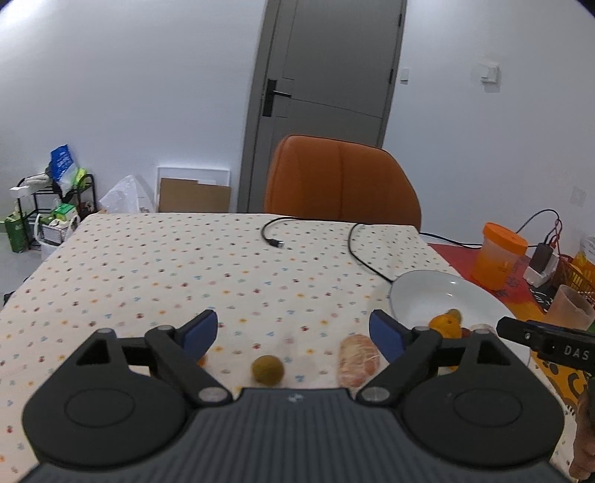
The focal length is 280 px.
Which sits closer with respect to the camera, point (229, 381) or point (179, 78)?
point (229, 381)

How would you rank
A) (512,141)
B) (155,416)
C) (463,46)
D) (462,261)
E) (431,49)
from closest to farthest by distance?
(155,416), (462,261), (512,141), (463,46), (431,49)

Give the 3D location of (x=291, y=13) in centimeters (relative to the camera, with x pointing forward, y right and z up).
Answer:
(115.4, -2.0, 133.2)

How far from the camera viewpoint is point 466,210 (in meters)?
0.984

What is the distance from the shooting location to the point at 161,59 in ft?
3.792

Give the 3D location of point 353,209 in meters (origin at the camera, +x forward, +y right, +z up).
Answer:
(0.712, 0.153, 0.102)

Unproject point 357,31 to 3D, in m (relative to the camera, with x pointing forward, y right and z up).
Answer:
(1.259, 0.374, 1.306)

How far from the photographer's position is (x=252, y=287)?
1.065 feet

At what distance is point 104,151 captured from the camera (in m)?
1.320

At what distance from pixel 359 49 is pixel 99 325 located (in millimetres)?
1779

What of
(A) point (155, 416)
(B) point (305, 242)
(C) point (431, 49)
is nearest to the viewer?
(A) point (155, 416)

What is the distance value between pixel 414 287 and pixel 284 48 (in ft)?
4.958

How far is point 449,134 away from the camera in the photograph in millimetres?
1051

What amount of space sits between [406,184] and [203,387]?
29.83 inches

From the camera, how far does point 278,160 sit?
1.859ft

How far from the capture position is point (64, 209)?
1.121m

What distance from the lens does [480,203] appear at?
2.978 feet

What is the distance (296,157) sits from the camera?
58.8 cm

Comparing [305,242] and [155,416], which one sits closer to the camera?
[155,416]

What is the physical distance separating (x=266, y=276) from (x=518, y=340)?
0.291m

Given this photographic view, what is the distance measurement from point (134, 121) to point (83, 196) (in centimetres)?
56.7

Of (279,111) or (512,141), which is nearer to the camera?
(512,141)

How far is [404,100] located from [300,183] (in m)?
1.231
